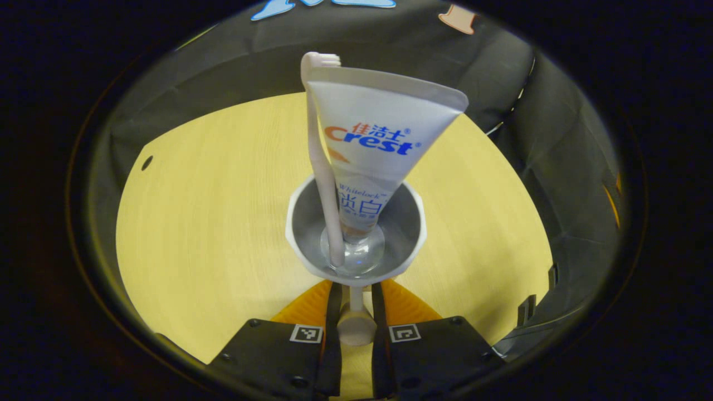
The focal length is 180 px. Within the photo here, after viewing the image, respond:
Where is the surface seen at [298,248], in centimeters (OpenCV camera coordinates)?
(-3.0, 2.7, 8.6)

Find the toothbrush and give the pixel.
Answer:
(320,161)

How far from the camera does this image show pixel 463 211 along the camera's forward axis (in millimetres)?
276

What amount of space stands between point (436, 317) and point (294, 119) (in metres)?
0.431

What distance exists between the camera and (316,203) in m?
0.120

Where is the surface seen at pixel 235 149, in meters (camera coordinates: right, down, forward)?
(-0.245, -0.123, 0.282)

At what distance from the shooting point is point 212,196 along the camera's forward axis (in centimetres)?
23.1

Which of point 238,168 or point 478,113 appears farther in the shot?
point 478,113

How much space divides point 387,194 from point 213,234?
0.272 meters

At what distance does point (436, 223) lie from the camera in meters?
0.260

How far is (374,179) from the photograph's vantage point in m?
0.074

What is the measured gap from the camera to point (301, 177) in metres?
0.270

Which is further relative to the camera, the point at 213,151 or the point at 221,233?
the point at 213,151

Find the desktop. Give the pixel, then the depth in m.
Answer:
(211,223), 0.211 m

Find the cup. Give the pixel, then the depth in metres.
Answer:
(403, 233), 0.125 metres

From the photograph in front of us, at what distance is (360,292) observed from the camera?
10.2cm

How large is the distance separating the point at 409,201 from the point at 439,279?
0.191 meters

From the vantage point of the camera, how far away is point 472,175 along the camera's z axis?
0.324 metres

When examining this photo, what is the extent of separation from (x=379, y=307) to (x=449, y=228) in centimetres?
21.8

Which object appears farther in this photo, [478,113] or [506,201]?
[478,113]
